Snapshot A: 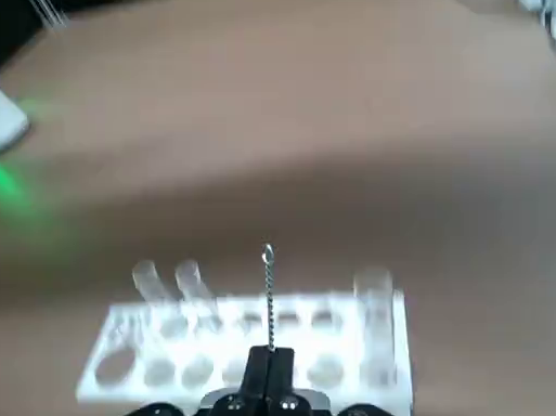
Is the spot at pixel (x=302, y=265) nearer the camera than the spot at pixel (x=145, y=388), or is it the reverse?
the spot at pixel (x=145, y=388)

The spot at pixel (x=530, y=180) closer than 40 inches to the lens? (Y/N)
Y

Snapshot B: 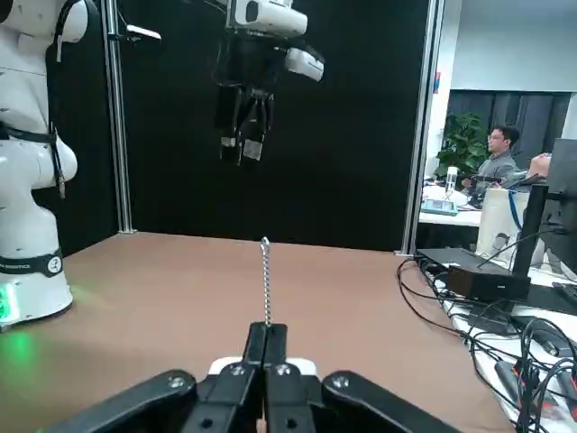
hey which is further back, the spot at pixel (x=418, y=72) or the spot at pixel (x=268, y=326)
the spot at pixel (x=418, y=72)

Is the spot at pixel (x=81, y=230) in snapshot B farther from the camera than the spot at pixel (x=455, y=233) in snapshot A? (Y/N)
Y

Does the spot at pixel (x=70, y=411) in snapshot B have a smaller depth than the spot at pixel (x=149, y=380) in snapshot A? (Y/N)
N

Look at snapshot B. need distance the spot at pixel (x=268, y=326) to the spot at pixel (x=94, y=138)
about 54.6 inches

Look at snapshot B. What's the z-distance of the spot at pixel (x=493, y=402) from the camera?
about 24.0 inches

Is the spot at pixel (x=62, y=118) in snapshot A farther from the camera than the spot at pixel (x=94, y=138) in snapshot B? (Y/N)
N

